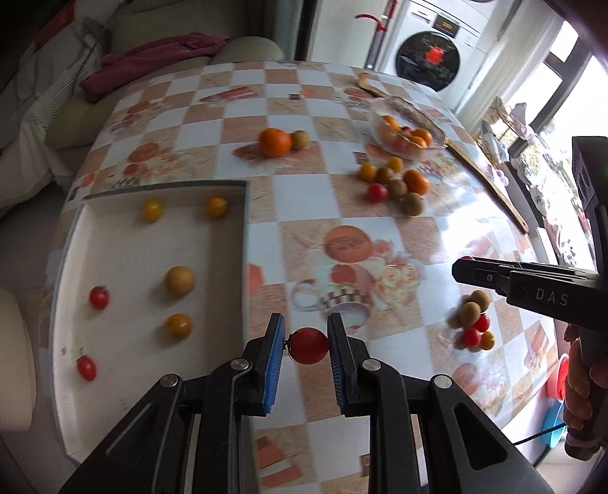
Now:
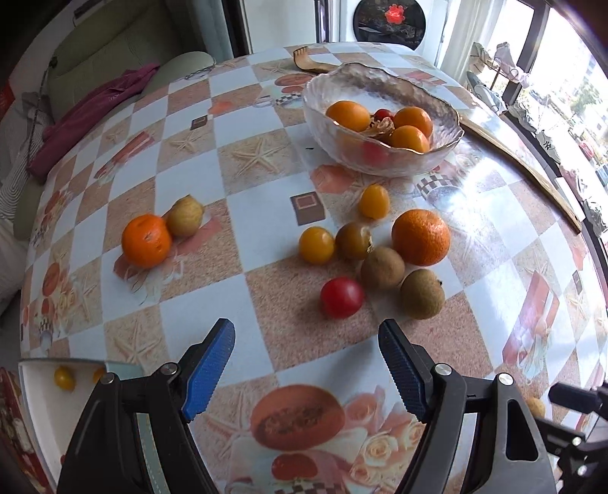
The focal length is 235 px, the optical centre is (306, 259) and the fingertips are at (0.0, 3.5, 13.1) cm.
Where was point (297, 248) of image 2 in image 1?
[357, 171]
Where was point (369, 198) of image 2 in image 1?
[393, 161]
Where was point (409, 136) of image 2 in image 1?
[418, 140]
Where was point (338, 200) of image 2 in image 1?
[376, 160]
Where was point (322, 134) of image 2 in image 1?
[375, 128]
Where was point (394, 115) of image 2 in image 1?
[412, 130]
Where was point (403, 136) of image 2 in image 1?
[414, 139]
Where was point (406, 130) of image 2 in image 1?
[417, 138]
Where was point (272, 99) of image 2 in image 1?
[342, 101]
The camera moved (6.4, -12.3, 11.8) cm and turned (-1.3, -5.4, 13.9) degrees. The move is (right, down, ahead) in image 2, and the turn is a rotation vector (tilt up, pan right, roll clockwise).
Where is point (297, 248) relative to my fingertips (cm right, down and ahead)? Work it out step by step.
In image 1: (357, 171)
Lens distortion: too large to triangulate
Depth by eye ≈ 14.8 cm
Right of the camera = (x − centre x) × depth / focal length = (297 − 306) × 14.8 / 235 = -0.6 cm
Down from the camera = (y − centre y) × depth / focal length = (248 − 259) × 14.8 / 235 = -0.7 cm
From the fingertips = (right, down, depth) − fingertips = (-0.6, -0.7, 14.8) − (0.0, 3.5, 13.1) = (-0.6, -4.2, 1.7) cm
Between the fingers? no
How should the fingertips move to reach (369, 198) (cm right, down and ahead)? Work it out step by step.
In image 1: (393, 161)
Lens distortion: too large to triangulate
Depth by eye ≈ 14.2 cm
Right of the camera ≈ 4.1 cm
Down from the camera ≈ -3.9 cm
From the fingertips = (right, down, depth) − fingertips = (4.1, -3.9, 14.2) − (0.0, 3.5, 13.1) = (4.1, -7.4, 1.1) cm
Between the fingers? no
